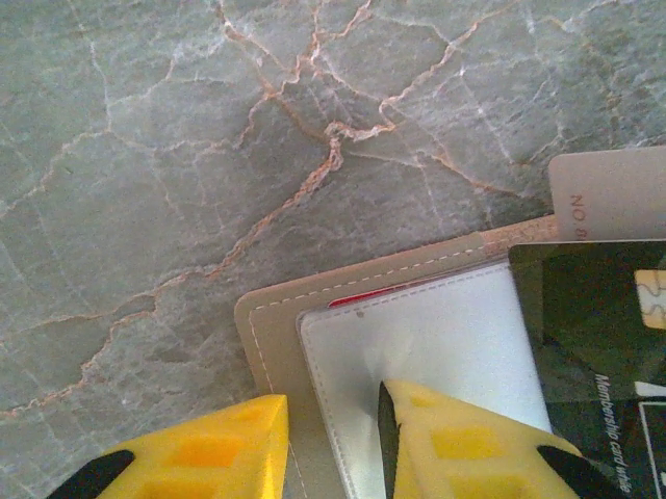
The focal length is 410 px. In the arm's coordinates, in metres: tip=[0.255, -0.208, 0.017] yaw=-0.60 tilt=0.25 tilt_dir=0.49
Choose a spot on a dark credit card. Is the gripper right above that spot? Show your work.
Dark credit card: pixel (593, 296)
Going straight down, the gripper lands at: (332, 397)
Gap right in the picture: about 0.049 m
Gap up in the picture: about 0.027 m
Picture right, in the arm's axes = (cos(yaw), sin(yaw)) = (cos(-0.60), sin(-0.60)) = (0.825, -0.565)
Picture up, in the arm's axes = (-sin(yaw), cos(yaw)) = (0.565, 0.825)
Move = gap right * picture right + gap up * picture up = 0.049 * (0.825, -0.565) + 0.027 * (0.565, 0.825) = (0.056, -0.005) m
Target = tip + move = (0.255, -0.208) + (0.056, -0.005) = (0.311, -0.213) m
Length of the move = sqrt(0.056^2 + (-0.005)^2) = 0.056 m
Lined up (within 0.02 m)? 0.056 >= 0.02, so no
